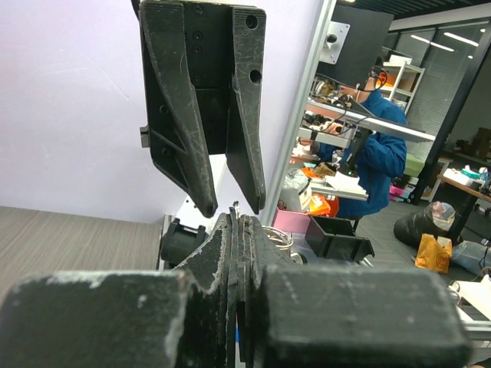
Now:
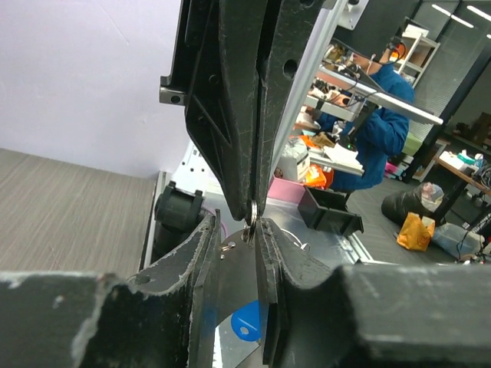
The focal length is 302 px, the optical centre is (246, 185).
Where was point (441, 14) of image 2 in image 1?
[421, 42]
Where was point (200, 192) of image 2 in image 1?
[203, 228]
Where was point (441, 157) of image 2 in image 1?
[445, 174]
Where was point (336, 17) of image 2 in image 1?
[317, 54]
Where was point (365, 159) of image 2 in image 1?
[368, 184]
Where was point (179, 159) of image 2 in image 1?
[182, 200]
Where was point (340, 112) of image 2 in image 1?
[334, 140]
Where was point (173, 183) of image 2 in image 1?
[177, 220]
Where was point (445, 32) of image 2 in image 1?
[427, 58]
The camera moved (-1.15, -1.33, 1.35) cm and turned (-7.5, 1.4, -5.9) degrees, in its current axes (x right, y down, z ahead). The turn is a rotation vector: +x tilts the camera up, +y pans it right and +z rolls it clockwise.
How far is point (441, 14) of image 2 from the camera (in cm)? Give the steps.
In image 1: (421, 42)
Lens distortion: small
With the camera's turn undone = (421, 42) rotated by (7.5, -1.4, 5.9) degrees = (440, 13)
Disparity in x = 440 − 441 = -1 px, too small to triangulate
Depth ≈ 437.6 cm
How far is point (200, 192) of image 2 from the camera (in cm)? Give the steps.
In image 1: (203, 228)
Lens distortion: small
With the camera's turn undone = (203, 228) rotated by (7.5, -1.4, 5.9) degrees = (194, 183)
Disparity in y = 183 − 192 = -9 px, too small to triangulate
Depth ≈ 50.5 cm
